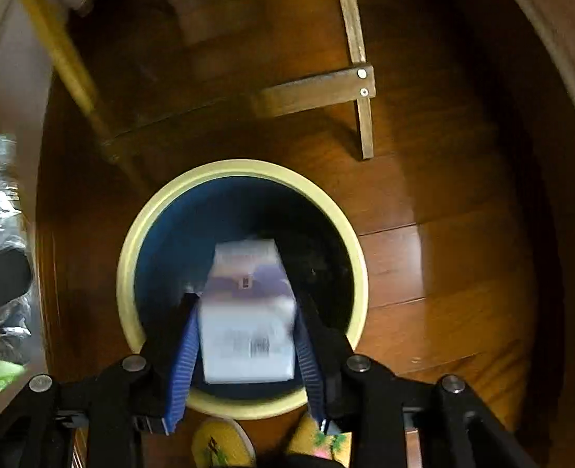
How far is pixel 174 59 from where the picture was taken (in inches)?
27.06

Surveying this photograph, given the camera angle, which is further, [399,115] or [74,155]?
[74,155]

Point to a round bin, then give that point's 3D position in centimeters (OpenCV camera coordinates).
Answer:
[132, 253], at (-15.8, 2.2, 30.4)

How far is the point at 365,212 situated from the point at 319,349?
486 millimetres

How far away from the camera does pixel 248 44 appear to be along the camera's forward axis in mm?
654

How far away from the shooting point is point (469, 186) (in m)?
0.53

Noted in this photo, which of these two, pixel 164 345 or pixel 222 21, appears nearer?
pixel 164 345

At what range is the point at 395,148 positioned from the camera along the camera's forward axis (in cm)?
55.9

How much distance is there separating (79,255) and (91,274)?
0.203 feet

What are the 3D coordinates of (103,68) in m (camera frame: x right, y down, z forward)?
(-0.521, -0.480, 0.734)

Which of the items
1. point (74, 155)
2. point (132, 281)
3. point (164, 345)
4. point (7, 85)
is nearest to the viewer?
point (164, 345)

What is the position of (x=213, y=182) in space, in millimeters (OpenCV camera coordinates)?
(-79, -56, 339)

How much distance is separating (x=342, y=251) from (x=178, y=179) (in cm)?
18.4

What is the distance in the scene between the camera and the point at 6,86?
1.497ft

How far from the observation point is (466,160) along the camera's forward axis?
53.3cm

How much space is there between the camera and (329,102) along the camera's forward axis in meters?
0.44

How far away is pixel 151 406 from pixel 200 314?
45 millimetres

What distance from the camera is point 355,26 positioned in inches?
14.24
